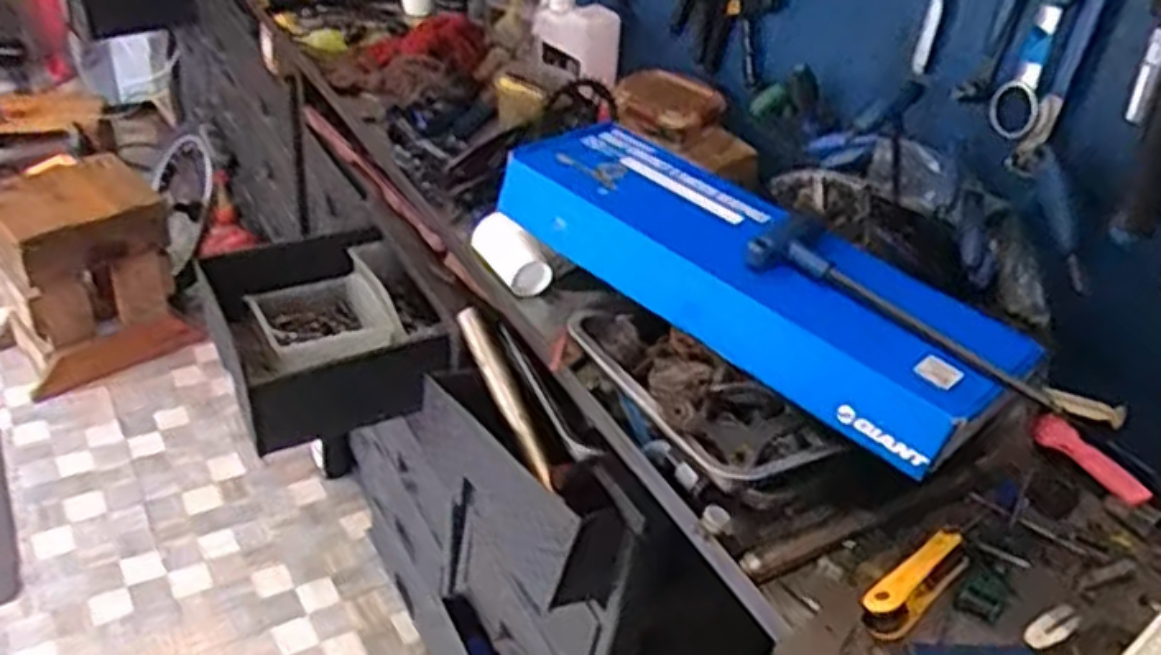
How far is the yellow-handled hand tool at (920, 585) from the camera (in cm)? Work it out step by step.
Opposite edges: (868, 631), (963, 535)
Physical span across the line of sight: about 11.4 cm
Apparent span = sqrt((963 - 868)^2 + (631 - 535)^2) = 135 px
Focal length: about 1000 px
Distance = focal length * physical span / apparent span = 1000 * 11.4 / 135 = 84.4 cm
